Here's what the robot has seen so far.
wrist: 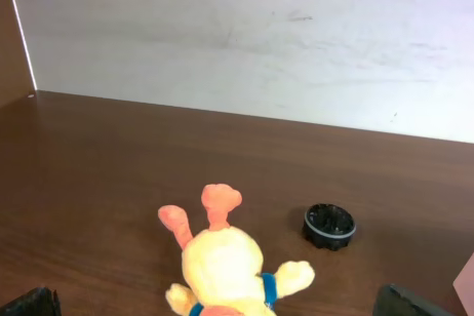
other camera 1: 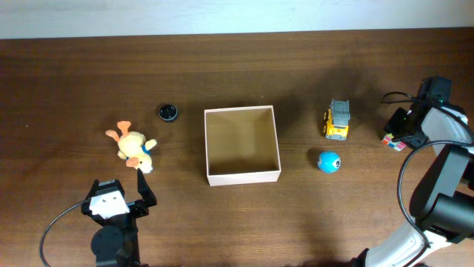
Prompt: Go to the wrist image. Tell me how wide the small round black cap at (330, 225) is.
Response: 5.4 cm

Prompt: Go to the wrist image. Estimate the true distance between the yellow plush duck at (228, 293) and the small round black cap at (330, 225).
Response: 16.4 cm

